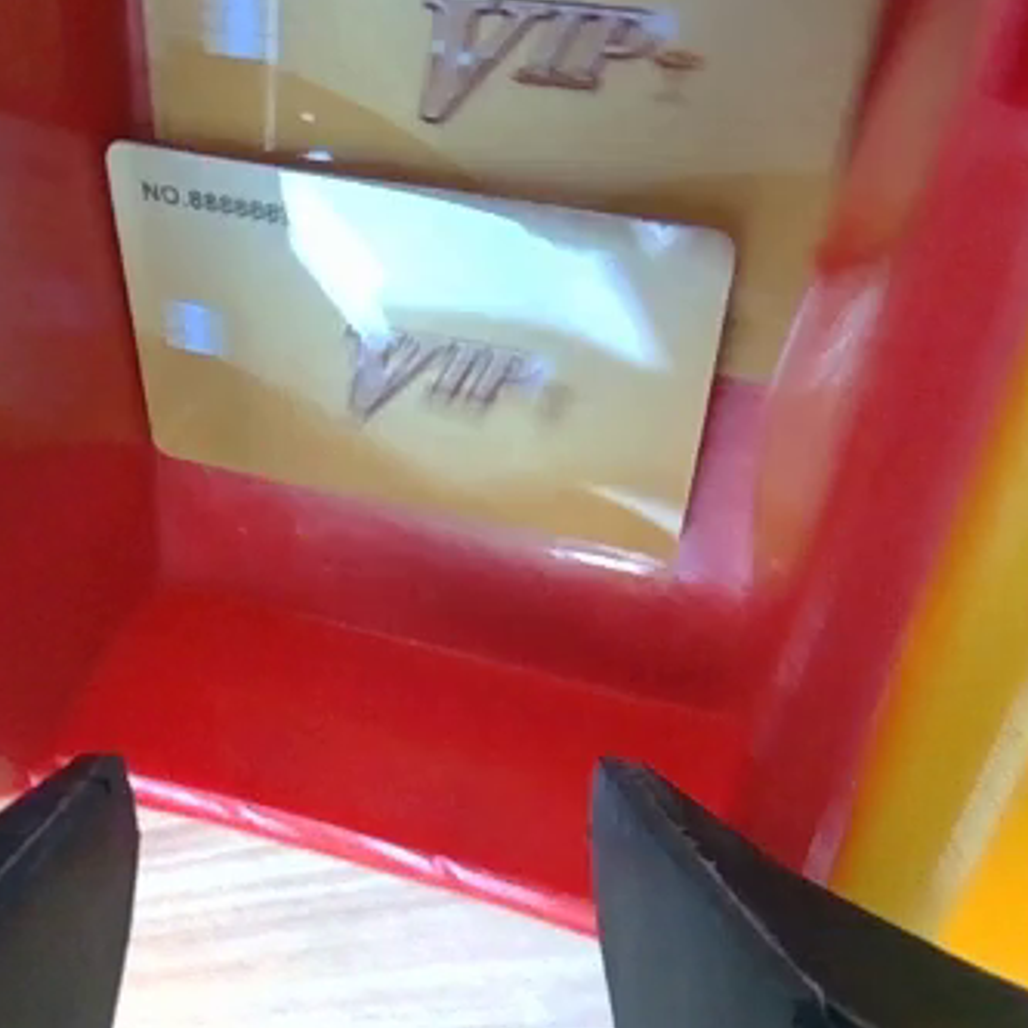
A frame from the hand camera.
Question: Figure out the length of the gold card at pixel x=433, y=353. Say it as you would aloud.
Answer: Eighty-two millimetres.

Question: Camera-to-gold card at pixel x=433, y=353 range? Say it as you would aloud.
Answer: One hundred eighty-three millimetres.

